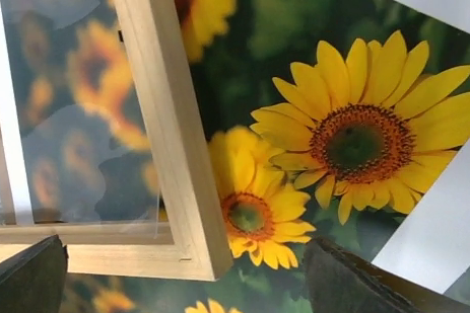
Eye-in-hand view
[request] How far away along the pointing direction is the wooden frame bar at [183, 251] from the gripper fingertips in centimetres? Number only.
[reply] 1.2
